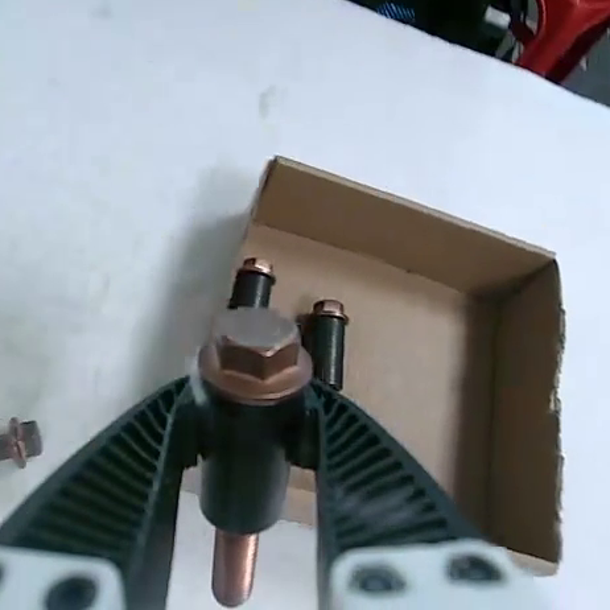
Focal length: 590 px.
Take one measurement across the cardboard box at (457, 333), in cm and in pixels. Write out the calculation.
True size ≈ 16.9 cm
Opposite edges: (283, 159), (559, 435)
Apparent size = √((559 − 283)² + (435 − 159)²) = 390 px
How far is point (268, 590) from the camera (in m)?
0.24
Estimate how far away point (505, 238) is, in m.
0.29
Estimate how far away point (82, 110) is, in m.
0.32
